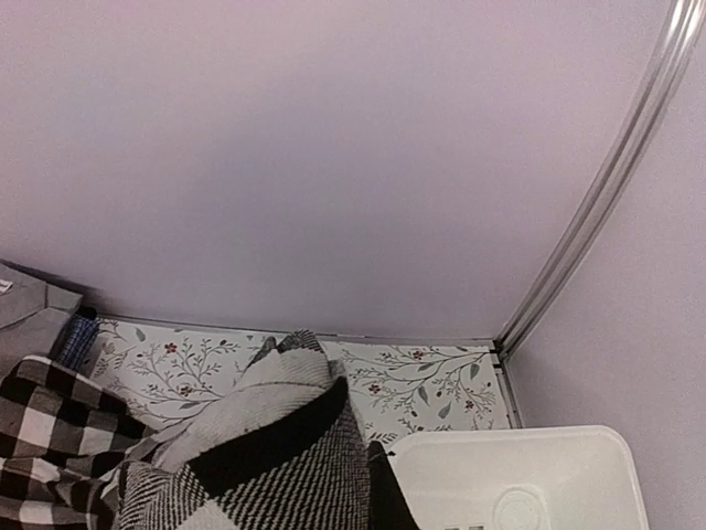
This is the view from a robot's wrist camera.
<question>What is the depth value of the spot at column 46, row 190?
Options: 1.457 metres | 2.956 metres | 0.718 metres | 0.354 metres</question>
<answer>0.354 metres</answer>
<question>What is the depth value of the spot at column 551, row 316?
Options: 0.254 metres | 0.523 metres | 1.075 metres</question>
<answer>0.523 metres</answer>
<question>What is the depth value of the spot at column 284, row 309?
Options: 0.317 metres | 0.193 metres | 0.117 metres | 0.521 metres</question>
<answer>0.521 metres</answer>
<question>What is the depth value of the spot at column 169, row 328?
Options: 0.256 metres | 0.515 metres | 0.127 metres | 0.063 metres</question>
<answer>0.515 metres</answer>
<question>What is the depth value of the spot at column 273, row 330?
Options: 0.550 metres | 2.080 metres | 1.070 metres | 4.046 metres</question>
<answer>0.550 metres</answer>
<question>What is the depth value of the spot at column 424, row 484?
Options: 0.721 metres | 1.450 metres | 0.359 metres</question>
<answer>0.359 metres</answer>
